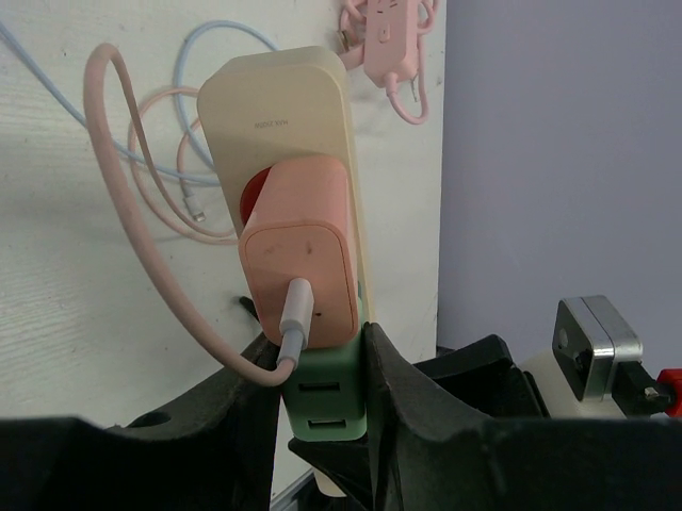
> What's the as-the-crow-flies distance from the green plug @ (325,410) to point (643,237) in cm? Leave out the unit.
57.2
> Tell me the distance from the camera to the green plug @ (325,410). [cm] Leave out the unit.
12.5
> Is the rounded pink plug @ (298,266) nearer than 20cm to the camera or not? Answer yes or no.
yes
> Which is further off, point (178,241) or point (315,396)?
point (178,241)
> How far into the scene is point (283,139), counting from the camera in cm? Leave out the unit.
12.6
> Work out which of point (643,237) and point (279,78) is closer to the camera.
point (279,78)
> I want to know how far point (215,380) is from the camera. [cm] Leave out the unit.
9.2
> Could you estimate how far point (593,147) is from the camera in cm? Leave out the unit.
54.9
